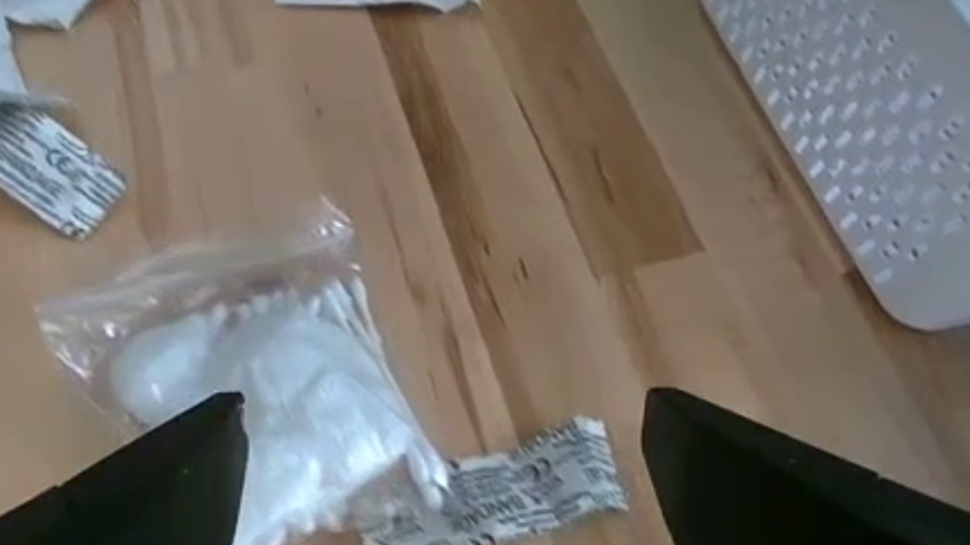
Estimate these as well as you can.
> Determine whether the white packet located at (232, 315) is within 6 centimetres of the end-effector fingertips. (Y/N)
N
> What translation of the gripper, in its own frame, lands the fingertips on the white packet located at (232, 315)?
5.9 centimetres left, 2.8 centimetres down, 10.9 centimetres forward
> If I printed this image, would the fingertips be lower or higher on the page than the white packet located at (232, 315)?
lower
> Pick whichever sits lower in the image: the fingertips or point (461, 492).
point (461, 492)
